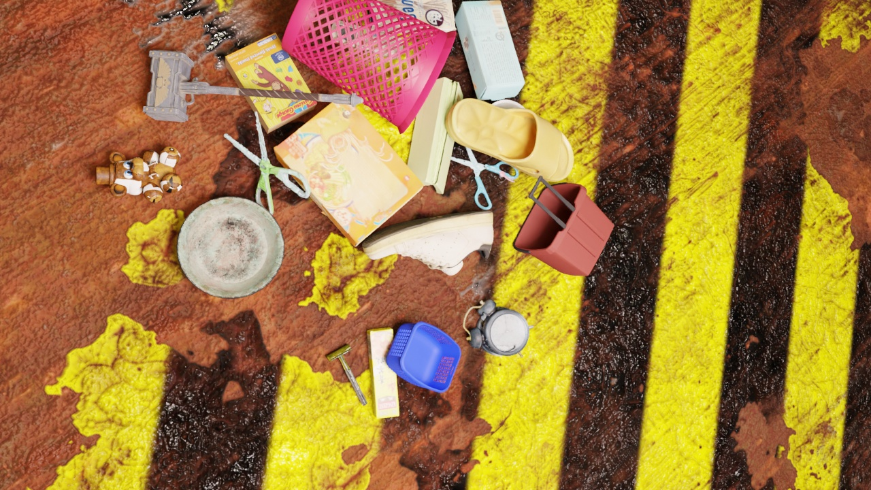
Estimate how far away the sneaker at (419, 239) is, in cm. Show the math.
Edge pixels: (363, 251), (494, 233)
Physical size across the view ≈ 22.4 cm
Apparent size = √((494 - 363)² + (251 - 233)²) = 132 px
Focal length ≈ 620 px
Depth = focal length · physical size / apparent size = 620 · 22.4 / 132 = 105.2 cm
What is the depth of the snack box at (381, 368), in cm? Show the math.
Edge pixels: (380, 328), (388, 417)
Physical size across the view ≈ 15.1 cm
Apparent size = √((388 - 380)² + (417 - 328)²) = 89 px
Depth = focal length · physical size / apparent size = 620 · 15.1 / 89 = 105.2 cm
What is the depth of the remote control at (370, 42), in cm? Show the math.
Edge pixels: (332, 38), (399, 42)
Physical size across the view ≈ 11.5 cm
Apparent size = √((399 - 332)² + (42 - 38)²) = 67 px
Depth = focal length · physical size / apparent size = 620 · 11.5 / 67 = 106.4 cm
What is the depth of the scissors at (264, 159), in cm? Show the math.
Edge pixels: (254, 116), (310, 194)
Physical size across the view ≈ 14.8 cm
Apparent size = √((310 - 254)² + (194 - 116)²) = 96 px
Depth = focal length · physical size / apparent size = 620 · 14.8 / 96 = 95.6 cm
